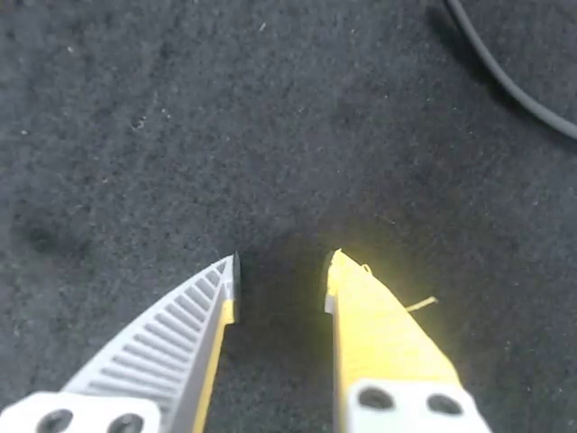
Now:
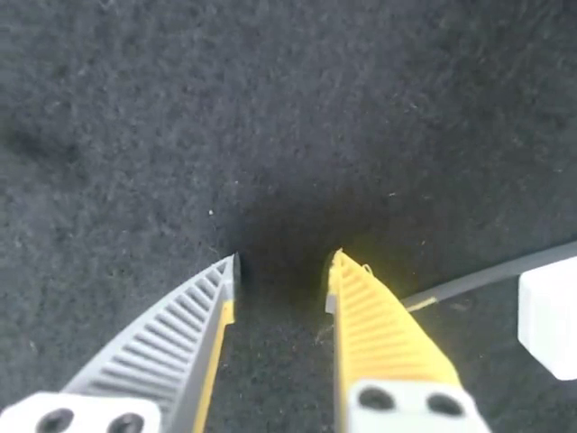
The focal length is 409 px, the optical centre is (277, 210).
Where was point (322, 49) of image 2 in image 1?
[314, 176]
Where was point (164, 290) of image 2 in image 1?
hidden
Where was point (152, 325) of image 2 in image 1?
on the gripper
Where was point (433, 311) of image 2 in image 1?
hidden
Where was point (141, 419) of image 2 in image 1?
on the gripper
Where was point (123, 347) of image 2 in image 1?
on the gripper
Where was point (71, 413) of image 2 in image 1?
on the gripper
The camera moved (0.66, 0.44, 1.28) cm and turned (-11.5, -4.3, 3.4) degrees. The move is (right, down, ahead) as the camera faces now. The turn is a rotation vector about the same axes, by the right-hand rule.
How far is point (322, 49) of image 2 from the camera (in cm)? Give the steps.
Match in image 1: (314, 176)
Lens distortion: small
Corrected for the turn = (314, 176) rotated by (11.5, 4.3, -3.4) degrees = (343, 87)
Disparity in y = 87 - 49 = 38 px
Pixels from centre = 87 - 210 = -123 px
Depth = (focal length · move down - pixels from centre · move ahead) / disparity = (409 · 0.44 - (-123) · 1.28) / 38 = (179.96 - (-157.44)) / 38 = 337.4 / 38 = 8.9 cm
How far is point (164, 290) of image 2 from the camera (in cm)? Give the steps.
Match in image 1: hidden, so can't triangulate
Depth by eye ≈ 11.2 cm
